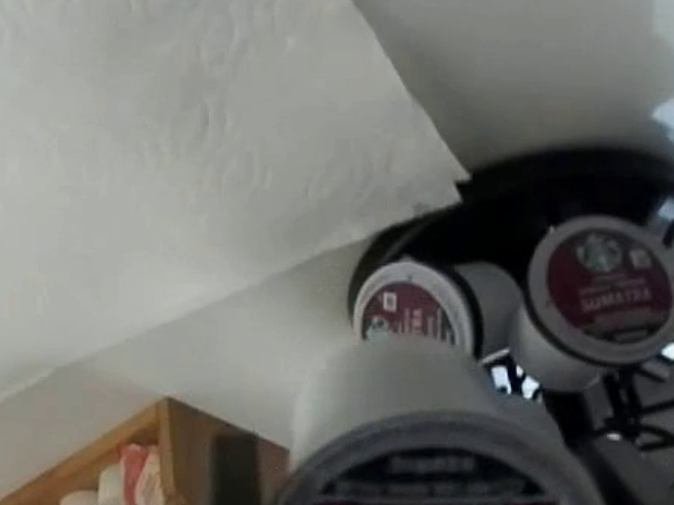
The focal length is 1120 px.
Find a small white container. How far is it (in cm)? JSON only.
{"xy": [601, 318], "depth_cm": 34.4}
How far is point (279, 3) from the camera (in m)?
0.333
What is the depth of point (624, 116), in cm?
38.6
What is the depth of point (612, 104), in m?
0.382
